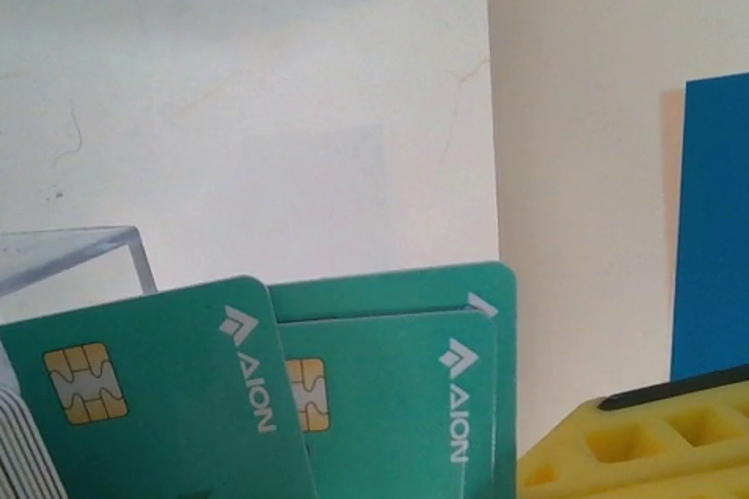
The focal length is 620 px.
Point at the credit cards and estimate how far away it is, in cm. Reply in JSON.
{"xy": [396, 422], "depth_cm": 8.3}
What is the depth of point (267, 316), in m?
0.075
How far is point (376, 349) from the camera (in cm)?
7.9
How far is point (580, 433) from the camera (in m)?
0.103
